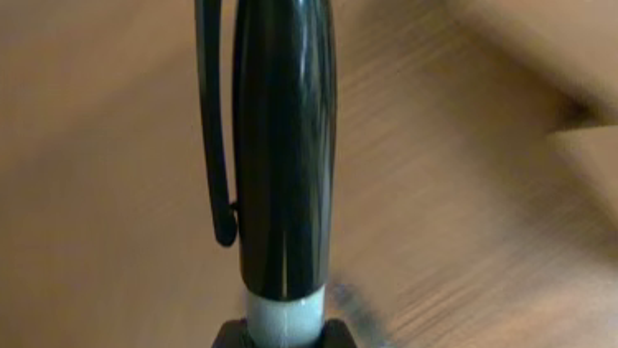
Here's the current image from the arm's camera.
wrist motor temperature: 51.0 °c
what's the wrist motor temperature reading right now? 51.0 °c
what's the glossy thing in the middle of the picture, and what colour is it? a black pen with a clip
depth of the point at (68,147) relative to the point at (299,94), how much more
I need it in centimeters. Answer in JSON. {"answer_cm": 32.4}
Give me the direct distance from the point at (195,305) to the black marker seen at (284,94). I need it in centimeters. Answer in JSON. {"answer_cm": 34.5}
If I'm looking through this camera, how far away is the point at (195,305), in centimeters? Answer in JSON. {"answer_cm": 38.7}
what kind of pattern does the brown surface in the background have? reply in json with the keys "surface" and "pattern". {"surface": "brown background surface", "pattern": "wood-like grain"}
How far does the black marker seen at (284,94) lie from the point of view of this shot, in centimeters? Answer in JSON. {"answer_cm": 6.8}
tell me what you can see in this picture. a glossy black pen with a clip and a pale band is held upright close to the camera, with a blurry brown wood-like surface behind it.
